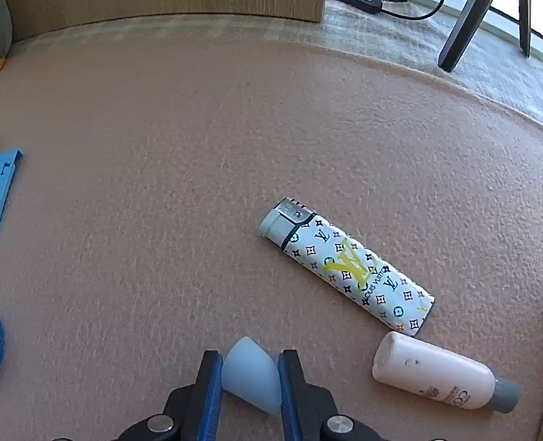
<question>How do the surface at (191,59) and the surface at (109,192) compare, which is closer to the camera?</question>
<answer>the surface at (109,192)</answer>
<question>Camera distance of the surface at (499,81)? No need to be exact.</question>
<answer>10 in</answer>
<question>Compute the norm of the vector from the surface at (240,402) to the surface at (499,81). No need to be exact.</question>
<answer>13 in</answer>
